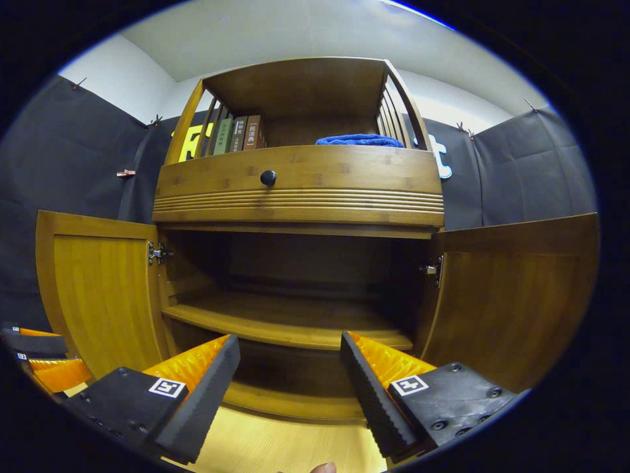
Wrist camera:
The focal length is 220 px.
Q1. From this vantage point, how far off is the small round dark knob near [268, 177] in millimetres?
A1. approx. 296 millimetres

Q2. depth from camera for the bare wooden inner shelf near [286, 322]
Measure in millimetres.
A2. approx. 419 millimetres

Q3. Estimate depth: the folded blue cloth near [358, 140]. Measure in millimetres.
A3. approx. 396 millimetres

